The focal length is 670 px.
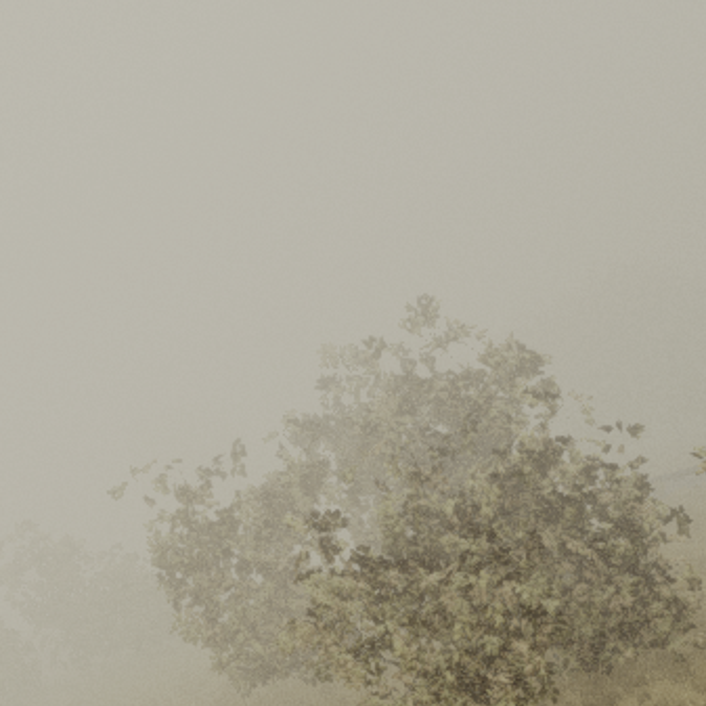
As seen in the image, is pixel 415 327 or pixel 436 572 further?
pixel 415 327

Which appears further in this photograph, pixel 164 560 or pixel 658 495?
pixel 658 495

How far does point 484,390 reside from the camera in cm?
1288

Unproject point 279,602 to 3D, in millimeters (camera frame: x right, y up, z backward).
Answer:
(-1461, -5015, -12725)

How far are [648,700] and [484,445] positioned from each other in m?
6.02

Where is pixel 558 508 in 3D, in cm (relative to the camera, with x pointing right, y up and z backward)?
(309, -237, -968)

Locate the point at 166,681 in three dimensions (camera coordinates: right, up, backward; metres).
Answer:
(-5.67, -10.03, -19.08)

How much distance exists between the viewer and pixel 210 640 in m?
12.4

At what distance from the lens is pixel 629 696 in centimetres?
870

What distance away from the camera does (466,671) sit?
724cm

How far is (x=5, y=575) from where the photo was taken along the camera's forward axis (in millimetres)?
27048

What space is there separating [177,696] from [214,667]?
21.1 feet

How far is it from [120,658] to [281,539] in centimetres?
2097

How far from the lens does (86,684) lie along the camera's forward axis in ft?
80.0

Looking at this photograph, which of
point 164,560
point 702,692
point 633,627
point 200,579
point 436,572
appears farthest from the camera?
point 200,579

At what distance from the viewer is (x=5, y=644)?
25769mm

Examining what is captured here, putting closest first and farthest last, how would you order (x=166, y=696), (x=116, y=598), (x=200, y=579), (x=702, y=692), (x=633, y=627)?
(x=702, y=692) → (x=633, y=627) → (x=200, y=579) → (x=166, y=696) → (x=116, y=598)

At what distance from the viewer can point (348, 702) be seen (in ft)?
38.0

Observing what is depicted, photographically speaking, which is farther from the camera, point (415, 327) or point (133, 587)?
point (133, 587)

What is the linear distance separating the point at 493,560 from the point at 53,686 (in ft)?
89.0

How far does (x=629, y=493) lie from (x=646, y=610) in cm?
177

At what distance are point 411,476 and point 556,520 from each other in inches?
88.9
